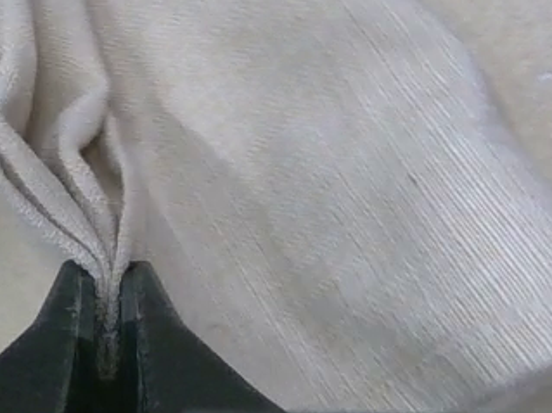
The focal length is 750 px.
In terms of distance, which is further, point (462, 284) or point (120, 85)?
point (120, 85)

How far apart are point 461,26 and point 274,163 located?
4.8cm

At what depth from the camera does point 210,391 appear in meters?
0.084

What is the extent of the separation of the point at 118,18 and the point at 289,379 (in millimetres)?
95

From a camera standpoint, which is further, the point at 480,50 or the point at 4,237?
the point at 4,237

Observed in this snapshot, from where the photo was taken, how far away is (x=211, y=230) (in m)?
0.174

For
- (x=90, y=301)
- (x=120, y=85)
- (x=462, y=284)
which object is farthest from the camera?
(x=120, y=85)

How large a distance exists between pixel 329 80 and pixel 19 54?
0.068 meters

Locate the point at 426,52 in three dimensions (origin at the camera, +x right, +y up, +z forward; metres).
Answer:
(0.029, 0.031, 0.162)

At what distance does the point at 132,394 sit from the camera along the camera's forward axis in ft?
0.271

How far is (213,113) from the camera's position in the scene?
6.92 inches

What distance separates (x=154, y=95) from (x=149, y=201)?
0.026 metres

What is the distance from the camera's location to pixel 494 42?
0.166 metres

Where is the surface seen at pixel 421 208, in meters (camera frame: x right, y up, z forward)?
(0.028, 0.000, 0.159)

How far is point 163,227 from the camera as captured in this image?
0.175 metres

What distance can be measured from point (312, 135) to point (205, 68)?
3.1 centimetres

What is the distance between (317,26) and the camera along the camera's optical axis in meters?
0.168

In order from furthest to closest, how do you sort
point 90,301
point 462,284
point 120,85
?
point 120,85
point 462,284
point 90,301

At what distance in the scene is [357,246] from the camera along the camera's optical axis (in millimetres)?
165

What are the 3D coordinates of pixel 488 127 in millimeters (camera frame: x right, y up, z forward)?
(40, 16, 158)

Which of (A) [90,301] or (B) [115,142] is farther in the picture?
(B) [115,142]

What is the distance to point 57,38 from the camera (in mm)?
170
